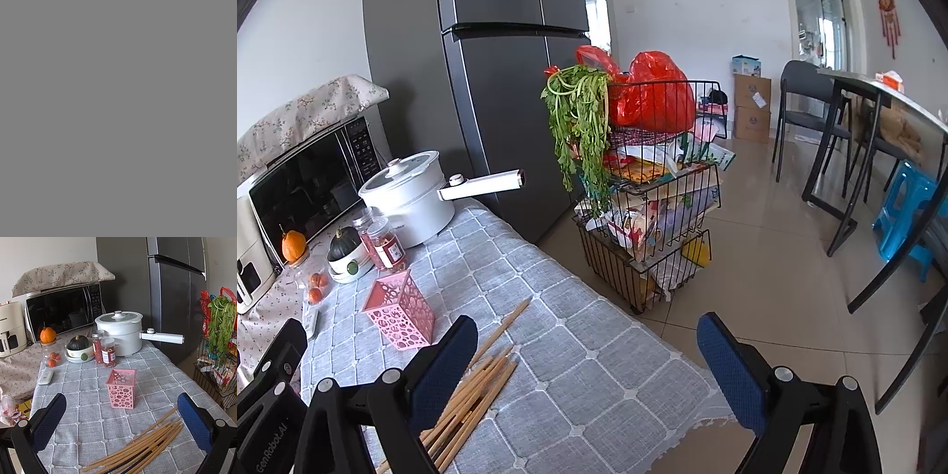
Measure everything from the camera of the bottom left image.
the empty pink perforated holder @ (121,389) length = 12.1 cm
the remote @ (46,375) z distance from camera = 54.6 cm
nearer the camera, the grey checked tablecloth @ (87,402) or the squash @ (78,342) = the grey checked tablecloth
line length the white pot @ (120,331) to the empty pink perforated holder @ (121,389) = 30.3 cm
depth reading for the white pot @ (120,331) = 59.2 cm
